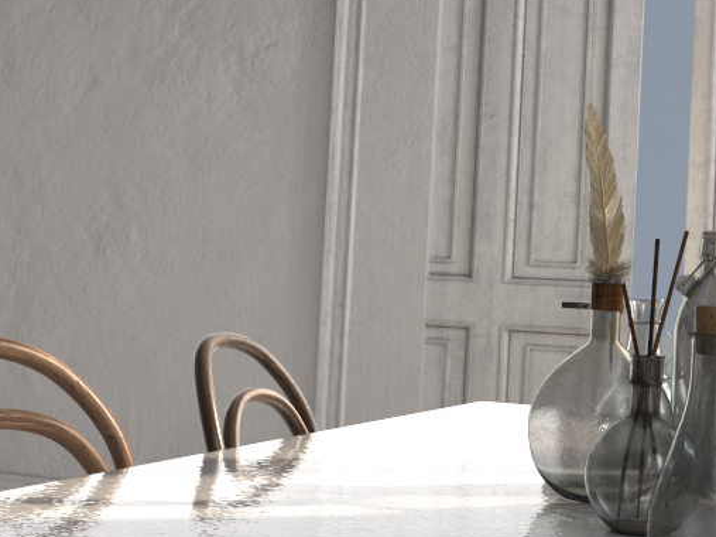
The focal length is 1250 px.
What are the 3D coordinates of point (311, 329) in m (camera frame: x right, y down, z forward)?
(-0.18, 0.24, 4.96)

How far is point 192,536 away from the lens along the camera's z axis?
105cm

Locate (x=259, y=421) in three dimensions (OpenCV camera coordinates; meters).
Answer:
(-0.39, 0.61, 5.04)

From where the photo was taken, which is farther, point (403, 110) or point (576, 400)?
point (403, 110)

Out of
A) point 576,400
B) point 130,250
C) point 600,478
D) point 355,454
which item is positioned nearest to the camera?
point 600,478

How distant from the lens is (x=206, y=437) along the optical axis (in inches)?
66.0

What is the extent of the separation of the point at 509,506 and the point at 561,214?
343 centimetres

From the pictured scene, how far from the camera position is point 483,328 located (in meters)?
4.69

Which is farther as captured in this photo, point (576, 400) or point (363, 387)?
point (363, 387)

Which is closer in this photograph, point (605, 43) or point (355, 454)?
point (355, 454)

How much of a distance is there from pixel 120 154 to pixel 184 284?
638 mm

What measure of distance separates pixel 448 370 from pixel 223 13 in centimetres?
175

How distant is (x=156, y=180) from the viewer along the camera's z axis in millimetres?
5276

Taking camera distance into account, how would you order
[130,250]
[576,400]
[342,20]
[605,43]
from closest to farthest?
[576,400] < [605,43] < [342,20] < [130,250]

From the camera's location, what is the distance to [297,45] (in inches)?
198

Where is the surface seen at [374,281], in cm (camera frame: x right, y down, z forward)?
(7, 5, 486)

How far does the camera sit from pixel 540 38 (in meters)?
4.66

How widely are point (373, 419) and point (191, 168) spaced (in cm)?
130

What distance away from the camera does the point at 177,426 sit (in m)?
5.19

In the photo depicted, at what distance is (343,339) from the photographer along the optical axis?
16.0 ft

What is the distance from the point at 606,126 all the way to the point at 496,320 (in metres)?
0.82

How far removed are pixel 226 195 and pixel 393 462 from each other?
3.67m

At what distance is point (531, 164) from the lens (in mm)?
4662
